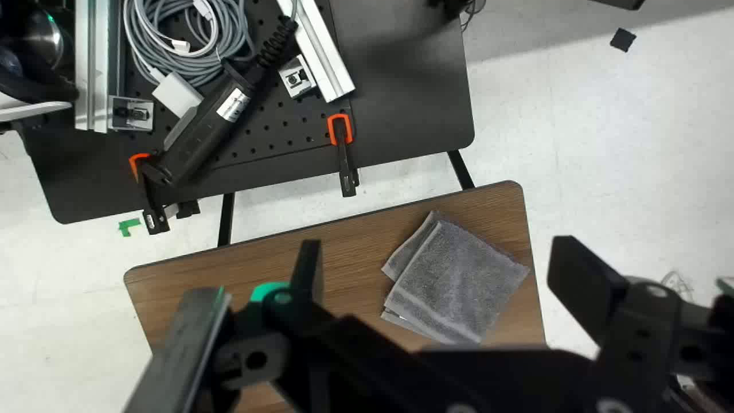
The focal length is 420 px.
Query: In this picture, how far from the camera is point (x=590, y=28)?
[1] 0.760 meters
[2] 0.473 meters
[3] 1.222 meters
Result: 3
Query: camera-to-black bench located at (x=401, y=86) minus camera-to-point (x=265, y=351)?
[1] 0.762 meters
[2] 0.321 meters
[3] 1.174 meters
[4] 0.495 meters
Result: 4
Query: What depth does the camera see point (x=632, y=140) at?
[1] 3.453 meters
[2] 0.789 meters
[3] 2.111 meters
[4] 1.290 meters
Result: 4
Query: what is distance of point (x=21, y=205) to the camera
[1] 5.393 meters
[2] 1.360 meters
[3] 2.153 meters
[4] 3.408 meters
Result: 2
